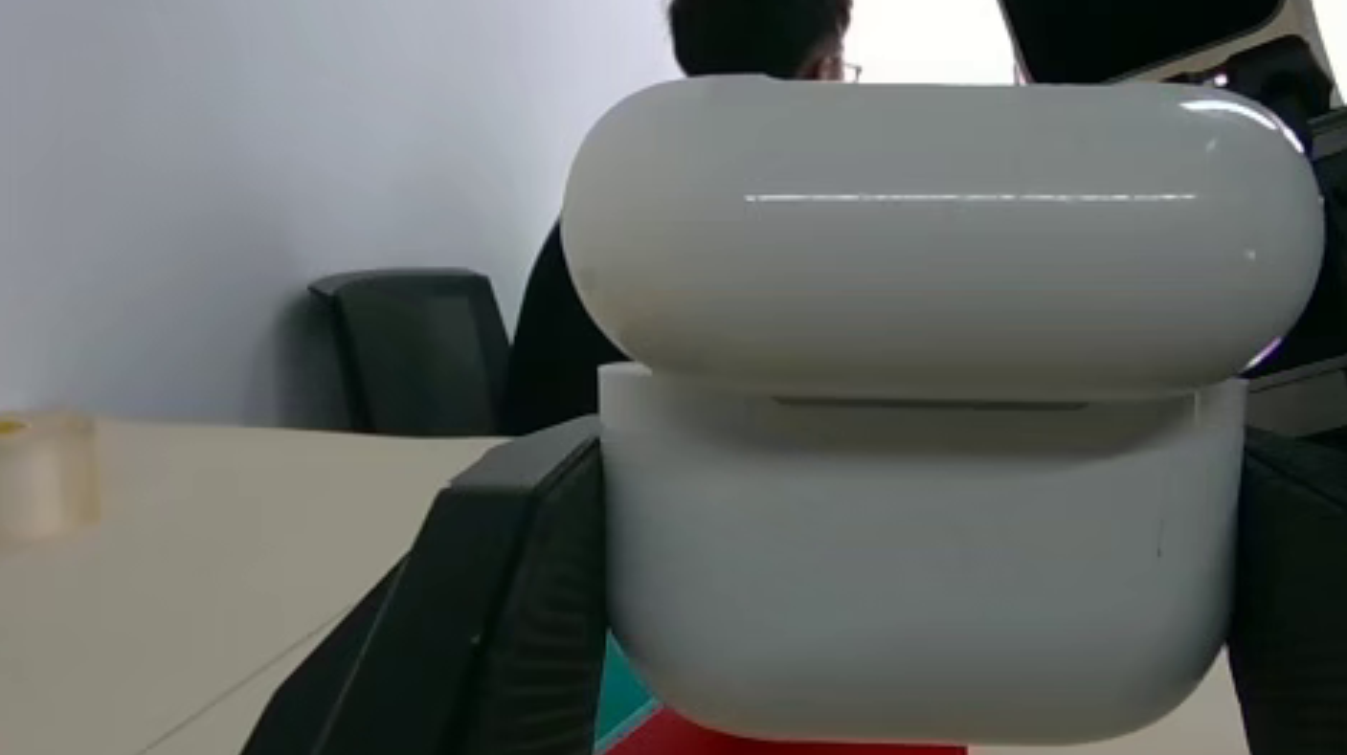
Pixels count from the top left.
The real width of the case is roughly 0.050 m.
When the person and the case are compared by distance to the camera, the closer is the case.
